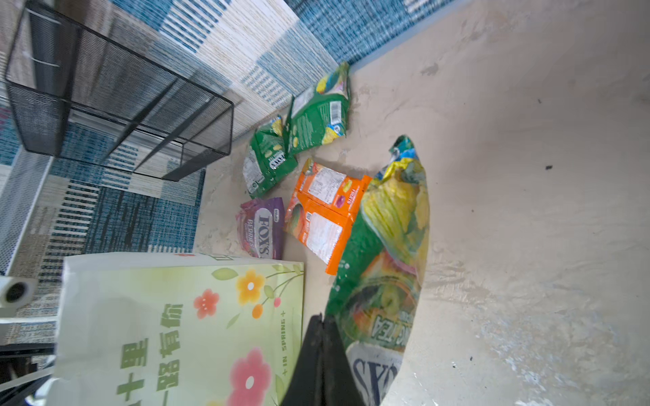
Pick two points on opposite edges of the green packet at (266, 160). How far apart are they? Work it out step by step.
Actual size ≈ 12.9 cm
Opposite edges: (256, 130), (275, 184)
Size in pixels = √((275 − 256)² + (184 − 130)²) = 57 px
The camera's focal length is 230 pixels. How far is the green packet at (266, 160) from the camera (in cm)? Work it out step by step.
Distance from the camera = focal length × actual size / size in pixels = 230 × 12.9 / 57 = 52.1 cm
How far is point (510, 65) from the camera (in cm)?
25.1
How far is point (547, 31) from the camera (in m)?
0.235
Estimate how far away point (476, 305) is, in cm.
22.6
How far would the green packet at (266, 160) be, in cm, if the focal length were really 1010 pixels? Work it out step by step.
Distance from the camera = focal length × actual size / size in pixels = 1010 × 12.9 / 57 = 228.6 cm
